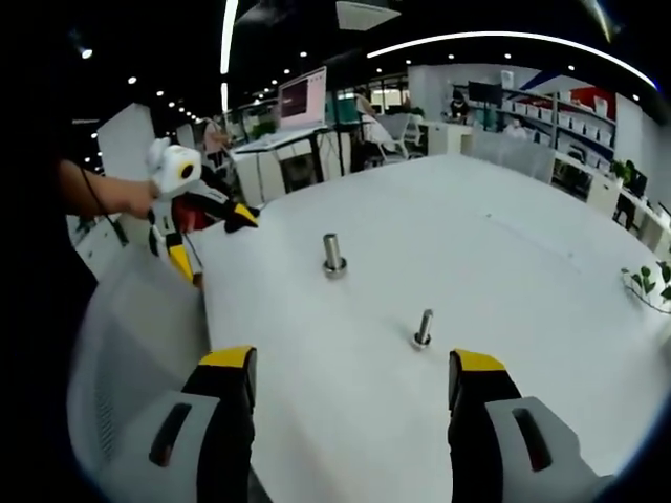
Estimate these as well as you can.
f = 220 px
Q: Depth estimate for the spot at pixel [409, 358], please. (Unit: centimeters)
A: About 20.9cm.
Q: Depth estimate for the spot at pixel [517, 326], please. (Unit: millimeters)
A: Maybe 206mm.
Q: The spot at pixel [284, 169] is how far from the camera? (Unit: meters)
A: Roughly 2.003m from the viewpoint.
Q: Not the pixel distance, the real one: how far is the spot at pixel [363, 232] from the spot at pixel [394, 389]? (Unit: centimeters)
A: Close to 29.8cm.
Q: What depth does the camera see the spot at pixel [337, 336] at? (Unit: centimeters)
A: 24.5cm from the camera.
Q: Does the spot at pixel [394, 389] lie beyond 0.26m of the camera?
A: no
